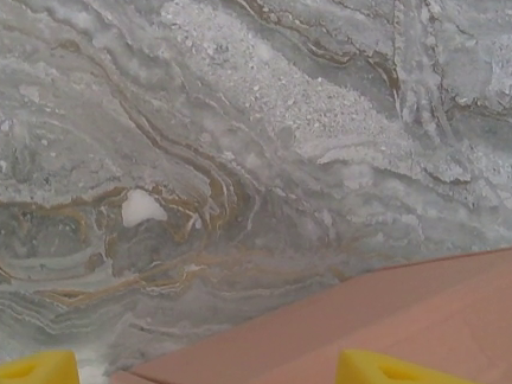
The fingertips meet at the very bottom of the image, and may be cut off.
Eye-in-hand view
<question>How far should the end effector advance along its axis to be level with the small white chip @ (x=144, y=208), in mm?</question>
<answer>About 130 millimeters.</answer>
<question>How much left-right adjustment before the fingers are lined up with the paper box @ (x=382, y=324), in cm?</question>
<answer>About 4.9 centimeters right, I think.</answer>
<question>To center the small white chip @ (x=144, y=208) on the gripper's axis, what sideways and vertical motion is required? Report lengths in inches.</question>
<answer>It's 1.1 inches left and 1.1 inches down.</answer>
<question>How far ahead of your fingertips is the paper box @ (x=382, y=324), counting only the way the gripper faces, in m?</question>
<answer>Estimated 0.033 meters.</answer>
